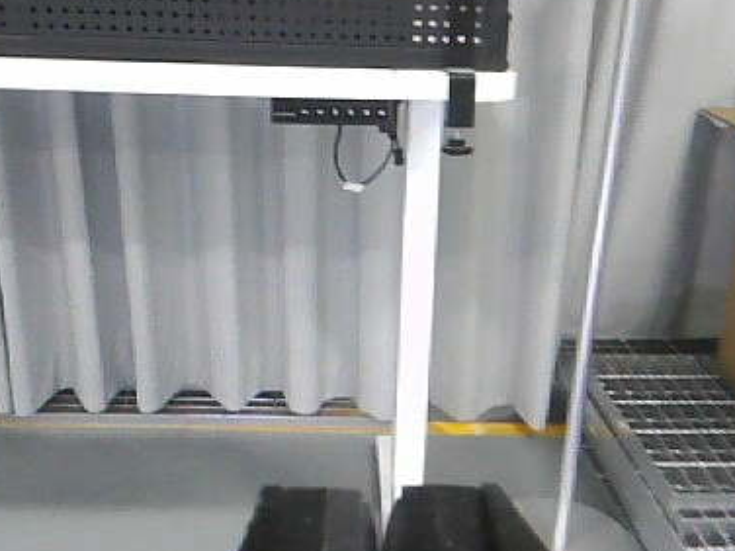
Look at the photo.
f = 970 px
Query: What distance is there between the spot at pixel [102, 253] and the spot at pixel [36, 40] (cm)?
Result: roughly 88 cm
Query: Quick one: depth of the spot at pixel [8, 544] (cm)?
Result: roughly 161 cm
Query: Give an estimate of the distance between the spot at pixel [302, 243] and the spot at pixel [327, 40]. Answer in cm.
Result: roughly 85 cm
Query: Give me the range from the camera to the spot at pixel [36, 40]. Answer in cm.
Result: roughly 104 cm
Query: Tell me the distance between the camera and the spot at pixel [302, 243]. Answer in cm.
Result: roughly 188 cm
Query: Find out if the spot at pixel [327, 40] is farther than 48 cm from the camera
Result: yes
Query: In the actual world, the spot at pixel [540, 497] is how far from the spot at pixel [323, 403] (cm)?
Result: roughly 50 cm
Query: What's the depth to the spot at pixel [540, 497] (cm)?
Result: roughly 179 cm
